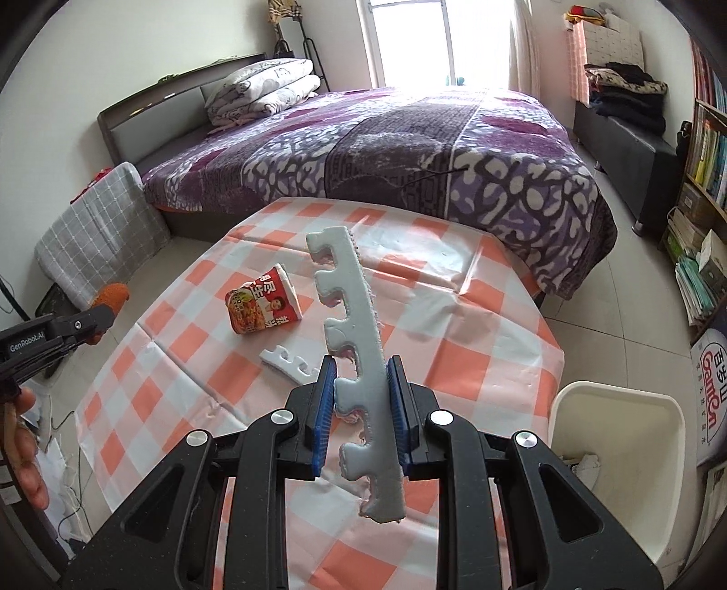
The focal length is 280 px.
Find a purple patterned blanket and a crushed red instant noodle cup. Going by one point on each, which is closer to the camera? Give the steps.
Purple patterned blanket: at (409, 149), depth ≈ 46.6 cm
Crushed red instant noodle cup: at (263, 306), depth ≈ 31.7 cm
Compare the depths: 31.7 < 46.6
Answer: crushed red instant noodle cup
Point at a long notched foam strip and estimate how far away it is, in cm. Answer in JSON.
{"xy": [352, 336], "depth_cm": 11.9}
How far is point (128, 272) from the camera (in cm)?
102.8
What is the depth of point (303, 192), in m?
0.595
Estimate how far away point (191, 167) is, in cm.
84.0
